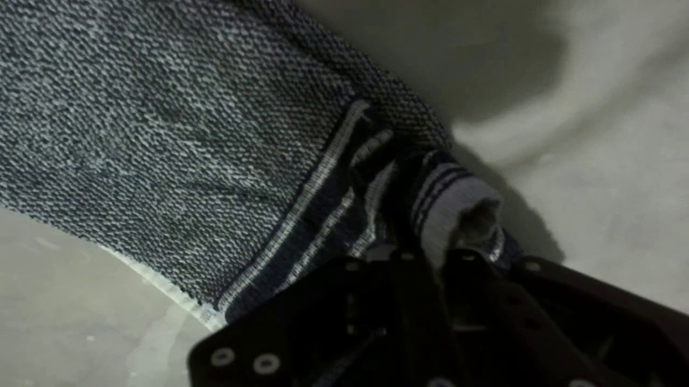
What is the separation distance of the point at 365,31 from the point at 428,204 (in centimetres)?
10.4

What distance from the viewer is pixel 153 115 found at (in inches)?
7.85

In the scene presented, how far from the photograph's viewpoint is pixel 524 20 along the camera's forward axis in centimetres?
20.0

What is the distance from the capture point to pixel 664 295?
27.6 cm

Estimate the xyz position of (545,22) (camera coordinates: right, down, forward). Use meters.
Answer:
(0.102, -0.088, 0.201)

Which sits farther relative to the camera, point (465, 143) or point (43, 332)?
point (43, 332)

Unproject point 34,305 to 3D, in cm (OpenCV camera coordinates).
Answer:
(-20.8, 7.4, 26.5)

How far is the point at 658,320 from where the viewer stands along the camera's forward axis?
0.096 m

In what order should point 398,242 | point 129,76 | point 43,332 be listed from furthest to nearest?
point 43,332
point 129,76
point 398,242

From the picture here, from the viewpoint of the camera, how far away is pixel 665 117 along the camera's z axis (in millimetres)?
227

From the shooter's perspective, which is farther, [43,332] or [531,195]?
[43,332]

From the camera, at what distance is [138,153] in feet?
0.681

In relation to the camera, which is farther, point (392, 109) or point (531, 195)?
point (531, 195)

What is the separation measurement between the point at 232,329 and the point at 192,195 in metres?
0.142

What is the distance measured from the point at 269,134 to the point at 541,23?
15.0 cm

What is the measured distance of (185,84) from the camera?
0.640 ft

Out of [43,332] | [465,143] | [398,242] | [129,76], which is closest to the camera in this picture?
[398,242]

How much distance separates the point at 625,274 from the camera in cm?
26.9

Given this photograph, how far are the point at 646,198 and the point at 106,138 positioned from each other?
31.6cm

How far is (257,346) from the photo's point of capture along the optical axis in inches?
3.45

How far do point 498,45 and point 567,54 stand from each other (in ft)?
0.126

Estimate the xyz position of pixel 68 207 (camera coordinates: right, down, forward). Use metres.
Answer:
(-0.154, 0.007, 0.220)
